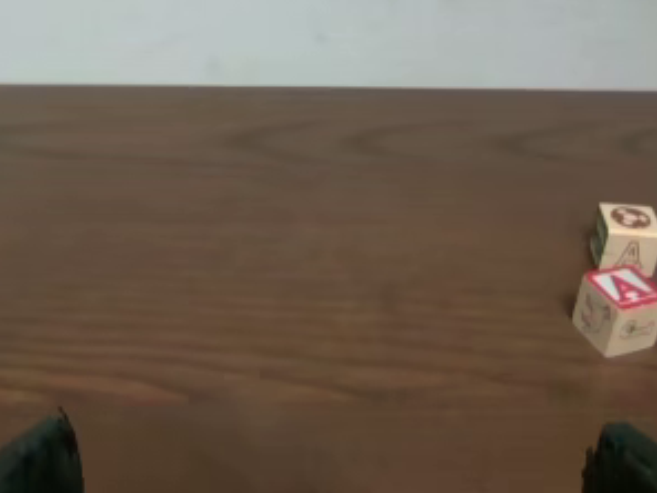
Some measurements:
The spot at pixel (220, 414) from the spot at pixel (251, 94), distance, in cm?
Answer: Approximately 33.1 cm.
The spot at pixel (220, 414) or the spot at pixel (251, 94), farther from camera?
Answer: The spot at pixel (251, 94).
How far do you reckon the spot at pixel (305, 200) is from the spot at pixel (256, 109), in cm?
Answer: Approximately 13.7 cm.
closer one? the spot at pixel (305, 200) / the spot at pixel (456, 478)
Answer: The spot at pixel (456, 478).
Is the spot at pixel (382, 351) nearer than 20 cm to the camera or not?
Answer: No.
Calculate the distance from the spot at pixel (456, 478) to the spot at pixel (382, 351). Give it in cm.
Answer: Approximately 7.4 cm.
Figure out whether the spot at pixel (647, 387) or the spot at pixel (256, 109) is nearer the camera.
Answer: The spot at pixel (647, 387).
